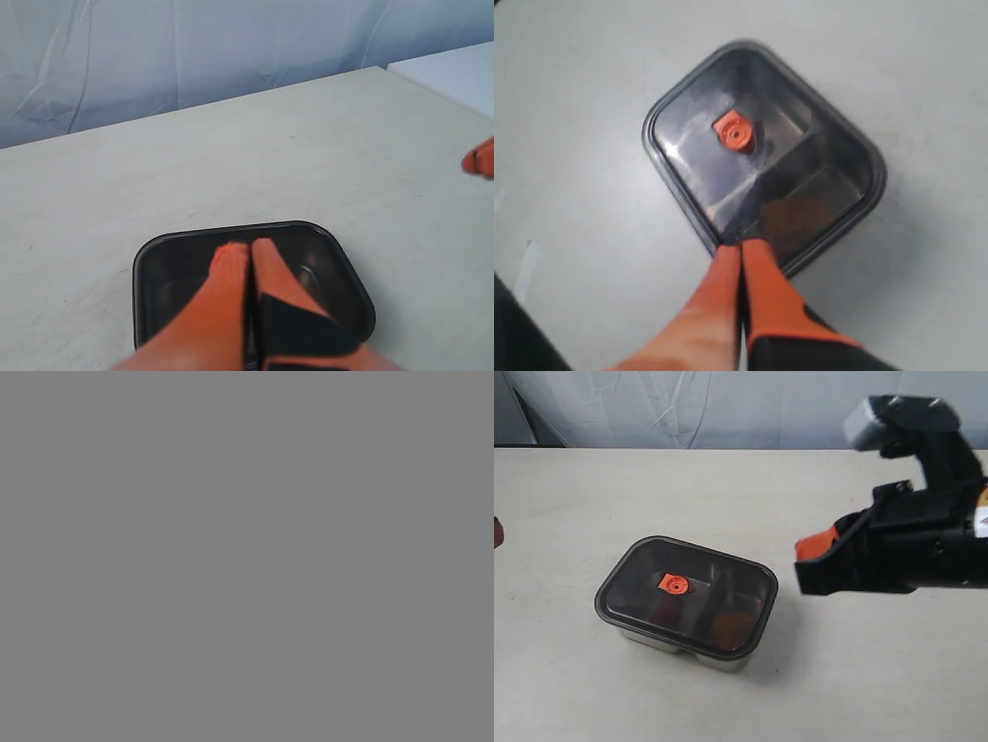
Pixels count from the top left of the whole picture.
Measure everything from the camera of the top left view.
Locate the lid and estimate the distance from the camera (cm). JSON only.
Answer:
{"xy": [167, 270], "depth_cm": 42.1}

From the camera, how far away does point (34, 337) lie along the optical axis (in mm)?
377

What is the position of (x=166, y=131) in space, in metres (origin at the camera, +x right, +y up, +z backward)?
(-0.144, 0.066, -0.687)

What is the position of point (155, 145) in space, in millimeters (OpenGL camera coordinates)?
(-154, 38, -649)

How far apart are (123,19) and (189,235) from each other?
0.44 meters

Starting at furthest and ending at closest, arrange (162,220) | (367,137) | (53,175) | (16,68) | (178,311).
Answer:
(367,137)
(16,68)
(53,175)
(162,220)
(178,311)

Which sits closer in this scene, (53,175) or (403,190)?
(53,175)

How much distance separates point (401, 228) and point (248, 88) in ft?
1.63

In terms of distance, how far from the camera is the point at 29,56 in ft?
2.01

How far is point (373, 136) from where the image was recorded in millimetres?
742

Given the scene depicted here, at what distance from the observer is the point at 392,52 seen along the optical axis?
3.705 ft

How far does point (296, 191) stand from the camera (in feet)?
1.93

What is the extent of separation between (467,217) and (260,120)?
38.9 cm

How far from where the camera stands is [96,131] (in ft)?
2.19

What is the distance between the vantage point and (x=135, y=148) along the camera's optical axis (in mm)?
637

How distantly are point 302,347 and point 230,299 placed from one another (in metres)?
0.02

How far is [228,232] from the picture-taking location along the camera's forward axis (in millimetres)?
416

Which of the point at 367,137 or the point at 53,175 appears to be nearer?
the point at 53,175
